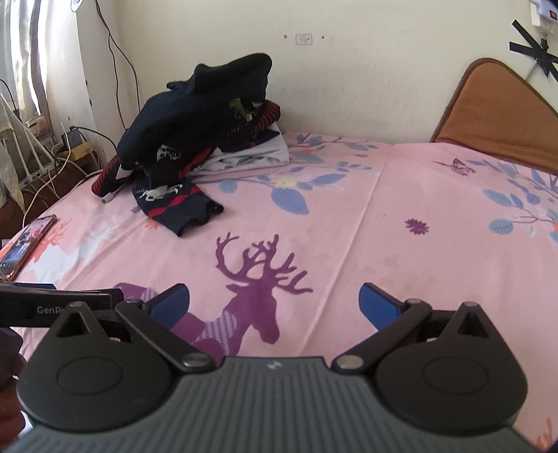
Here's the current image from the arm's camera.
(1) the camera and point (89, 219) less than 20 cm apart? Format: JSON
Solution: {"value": false}
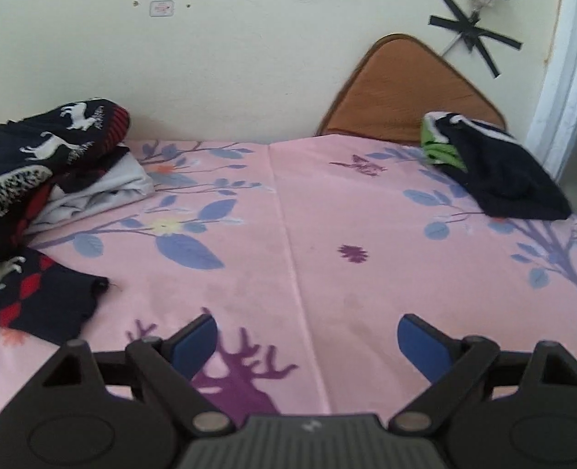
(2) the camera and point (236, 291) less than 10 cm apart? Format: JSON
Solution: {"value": false}
